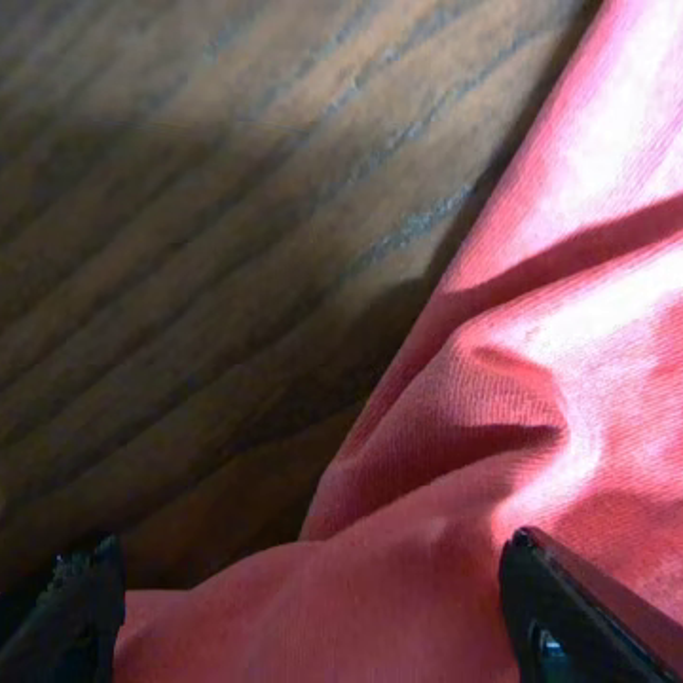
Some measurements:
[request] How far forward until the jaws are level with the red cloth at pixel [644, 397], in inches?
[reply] 1.0 inches along the approach axis.
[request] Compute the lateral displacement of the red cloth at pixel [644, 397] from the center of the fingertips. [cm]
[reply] 6.1 centimeters right, more or less.
